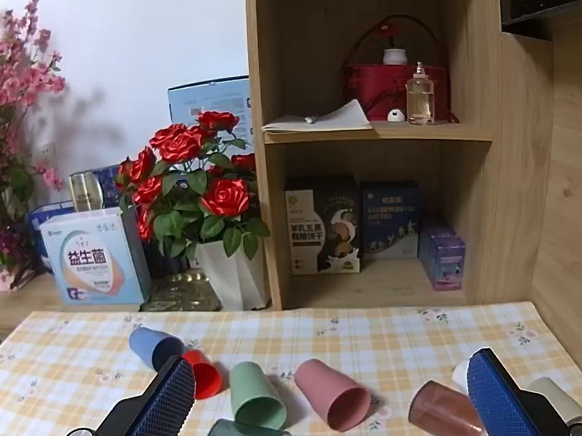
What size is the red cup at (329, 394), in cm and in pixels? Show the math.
Physical span ~ 11.9 cm
Edges: (296, 370), (363, 419)
Apparent span = sqrt((363 - 296)**2 + (419 - 370)**2) = 83 px
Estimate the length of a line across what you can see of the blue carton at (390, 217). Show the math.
Physical span ~ 20.9 cm
Edges: (390, 182), (392, 258)
Apparent span = sqrt((392 - 390)**2 + (258 - 182)**2) = 76 px
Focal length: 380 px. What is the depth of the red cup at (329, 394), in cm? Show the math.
Distance = focal length * physical span / apparent span = 380 * 11.9 / 83 = 54.5 cm
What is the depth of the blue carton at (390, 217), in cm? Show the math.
Distance = focal length * physical span / apparent span = 380 * 20.9 / 76 = 104.5 cm
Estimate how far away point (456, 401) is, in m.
0.440
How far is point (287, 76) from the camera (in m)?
0.879
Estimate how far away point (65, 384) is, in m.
0.549
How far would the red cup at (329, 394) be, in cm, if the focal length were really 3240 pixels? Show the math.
Distance = focal length * physical span / apparent span = 3240 * 11.9 / 83 = 464.5 cm
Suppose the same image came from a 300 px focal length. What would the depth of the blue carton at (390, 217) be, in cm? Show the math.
Distance = focal length * physical span / apparent span = 300 * 20.9 / 76 = 82.5 cm
